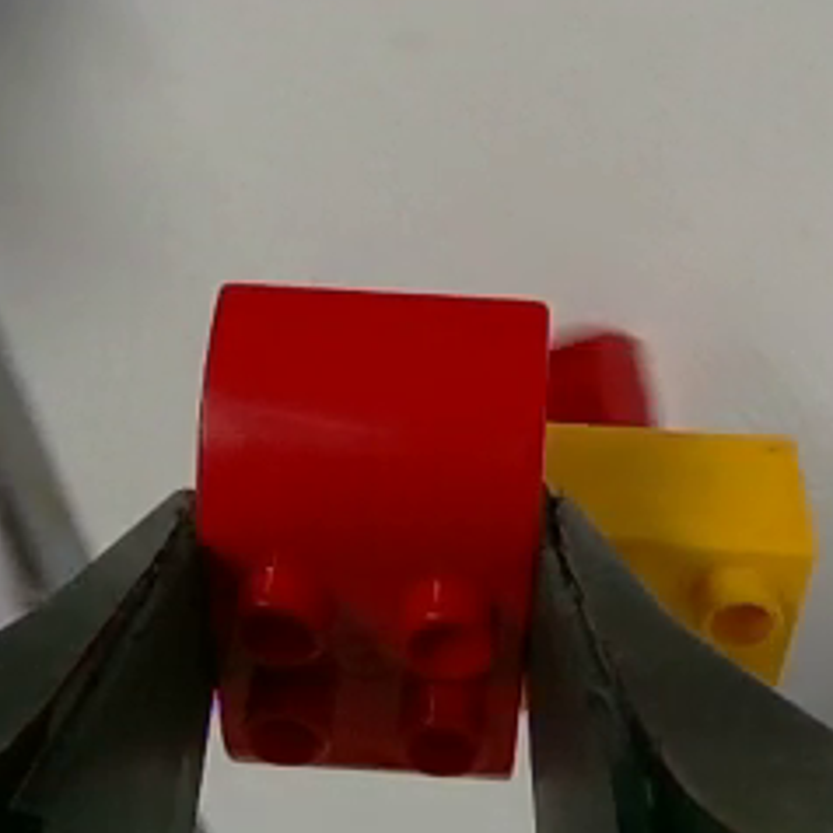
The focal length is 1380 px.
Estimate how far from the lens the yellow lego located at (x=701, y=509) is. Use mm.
around 155 millimetres
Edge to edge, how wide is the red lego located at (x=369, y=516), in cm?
around 3.1 centimetres
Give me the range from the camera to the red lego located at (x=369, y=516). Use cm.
around 12.5 centimetres
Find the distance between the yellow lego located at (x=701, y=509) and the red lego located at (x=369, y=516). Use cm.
around 4.7 centimetres
